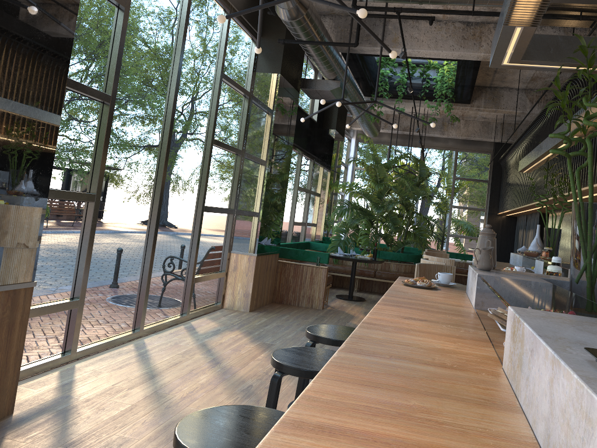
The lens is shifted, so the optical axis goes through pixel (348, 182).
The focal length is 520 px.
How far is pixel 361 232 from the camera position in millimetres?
10425

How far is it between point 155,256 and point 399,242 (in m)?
6.55

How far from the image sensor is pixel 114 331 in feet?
15.5

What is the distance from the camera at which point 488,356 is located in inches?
54.0

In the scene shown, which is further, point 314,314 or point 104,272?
point 314,314

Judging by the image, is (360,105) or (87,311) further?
(360,105)

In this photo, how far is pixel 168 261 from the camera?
18.2ft

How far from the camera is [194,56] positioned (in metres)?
5.65

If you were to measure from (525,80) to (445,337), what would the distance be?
9.27 meters

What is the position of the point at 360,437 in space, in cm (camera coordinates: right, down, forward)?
(2, 37, 76)

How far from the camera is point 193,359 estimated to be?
4.56m

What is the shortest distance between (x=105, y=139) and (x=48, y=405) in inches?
79.2

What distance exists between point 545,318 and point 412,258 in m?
9.62

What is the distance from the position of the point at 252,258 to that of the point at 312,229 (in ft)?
13.2

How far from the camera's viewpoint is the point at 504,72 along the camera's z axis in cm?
961

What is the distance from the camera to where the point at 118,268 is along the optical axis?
15.4ft

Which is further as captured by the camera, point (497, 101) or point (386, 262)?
point (386, 262)

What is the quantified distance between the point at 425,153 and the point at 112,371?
39.2 feet

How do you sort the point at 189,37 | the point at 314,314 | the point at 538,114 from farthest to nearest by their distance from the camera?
the point at 538,114, the point at 314,314, the point at 189,37

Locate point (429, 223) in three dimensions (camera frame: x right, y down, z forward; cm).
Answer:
(177, 89, 1124)

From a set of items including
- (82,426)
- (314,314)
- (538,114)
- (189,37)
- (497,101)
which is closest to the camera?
(82,426)

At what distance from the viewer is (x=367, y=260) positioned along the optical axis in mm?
8770

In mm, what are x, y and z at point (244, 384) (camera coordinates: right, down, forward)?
(-809, 1583, 4067)
